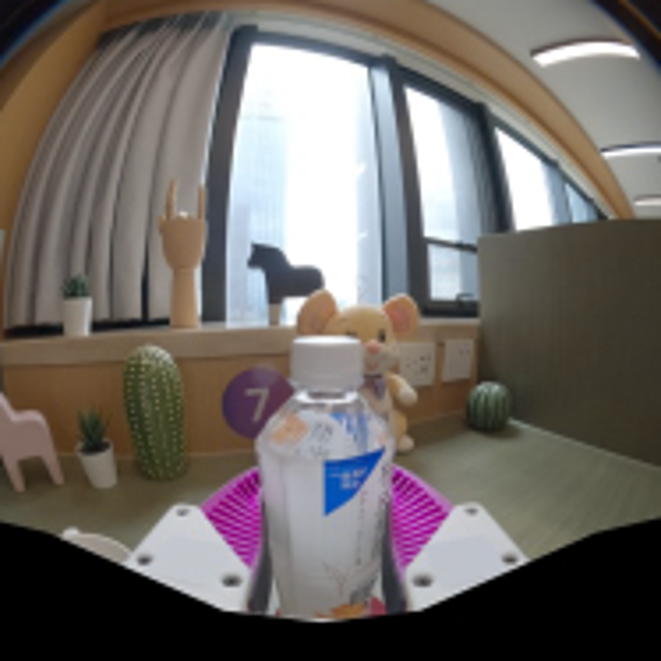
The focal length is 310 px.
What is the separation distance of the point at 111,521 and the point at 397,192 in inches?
53.53

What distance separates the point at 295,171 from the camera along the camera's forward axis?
1.093 metres

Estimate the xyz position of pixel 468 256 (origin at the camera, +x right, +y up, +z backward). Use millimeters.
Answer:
(690, 376, -1412)

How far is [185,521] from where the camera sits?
8.0 centimetres

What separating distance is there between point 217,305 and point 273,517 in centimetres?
88.1

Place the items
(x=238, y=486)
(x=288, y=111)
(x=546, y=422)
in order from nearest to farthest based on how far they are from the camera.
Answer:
(x=238, y=486) → (x=546, y=422) → (x=288, y=111)

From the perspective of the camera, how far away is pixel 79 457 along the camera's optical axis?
0.277 meters

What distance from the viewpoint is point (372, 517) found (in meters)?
0.097

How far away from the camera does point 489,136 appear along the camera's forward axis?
142.7 cm

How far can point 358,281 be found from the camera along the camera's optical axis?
4.133ft

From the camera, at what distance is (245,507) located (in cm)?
9.8

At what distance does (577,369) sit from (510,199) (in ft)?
4.791

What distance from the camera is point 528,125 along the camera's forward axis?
1.477 meters

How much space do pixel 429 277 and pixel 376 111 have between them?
883 millimetres

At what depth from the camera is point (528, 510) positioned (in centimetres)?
26.1

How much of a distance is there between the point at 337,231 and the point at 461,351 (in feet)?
2.519

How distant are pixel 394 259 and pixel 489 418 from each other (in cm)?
87.2

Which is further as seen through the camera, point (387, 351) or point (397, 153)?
point (397, 153)

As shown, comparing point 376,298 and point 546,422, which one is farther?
point 376,298

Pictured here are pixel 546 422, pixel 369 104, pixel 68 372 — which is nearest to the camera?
pixel 68 372

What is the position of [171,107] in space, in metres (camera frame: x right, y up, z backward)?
(-0.472, 0.683, -0.648)

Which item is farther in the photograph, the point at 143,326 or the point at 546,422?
the point at 143,326

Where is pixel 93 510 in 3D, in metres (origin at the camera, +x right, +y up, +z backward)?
(-0.288, -0.217, -0.237)
